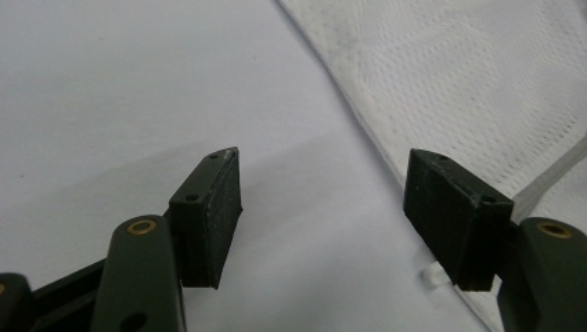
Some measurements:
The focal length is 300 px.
how far apart pixel (x=398, y=43) and pixel (x=533, y=210)
(in meters) A rough figure will do. Return JSON. -> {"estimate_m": 0.13}
In the actual world, pixel (x=125, y=60) is how far from pixel (x=352, y=83)? (in meters) A rough figure will do. Return JSON. -> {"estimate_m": 0.11}
Is pixel (x=398, y=43) or pixel (x=21, y=38) the nearer one? Return JSON. -> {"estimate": "pixel (x=21, y=38)"}
Please report the distance between the lens and pixel (x=94, y=155). (in meters) A rough figure will do. Return JSON. -> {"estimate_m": 0.11}
distance pixel (x=350, y=119) and pixel (x=21, y=38)
(in meters) A rough figure will do. Return JSON. -> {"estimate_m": 0.15}
checking depth order, pixel (x=125, y=60) or pixel (x=350, y=119) nearer the camera? Return JSON. -> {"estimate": "pixel (x=125, y=60)"}
So is pixel (x=352, y=83) further from the camera than 0.07 meters, would you say? Return JSON. -> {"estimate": true}
